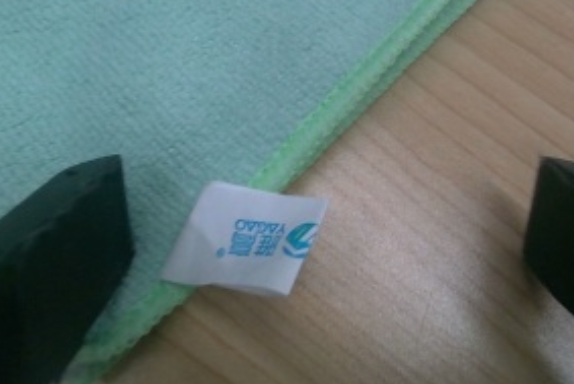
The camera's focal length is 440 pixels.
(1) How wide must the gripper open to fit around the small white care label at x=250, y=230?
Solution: About 28 mm across.
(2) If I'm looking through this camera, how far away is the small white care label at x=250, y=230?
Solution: Approximately 99 mm.
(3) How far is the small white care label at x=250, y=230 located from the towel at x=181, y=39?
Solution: Around 58 mm, point to point.
